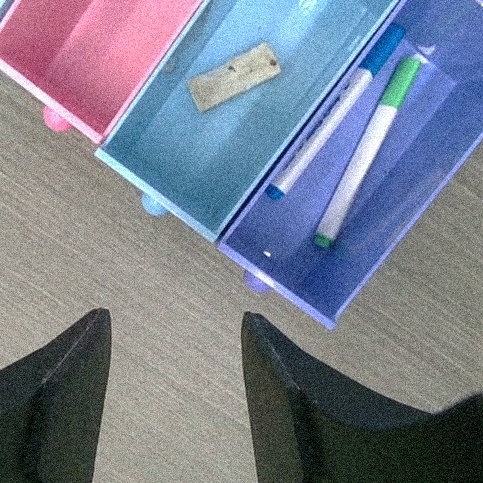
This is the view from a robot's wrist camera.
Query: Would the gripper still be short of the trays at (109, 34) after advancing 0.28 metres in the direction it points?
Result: No.
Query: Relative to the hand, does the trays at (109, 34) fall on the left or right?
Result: Left.
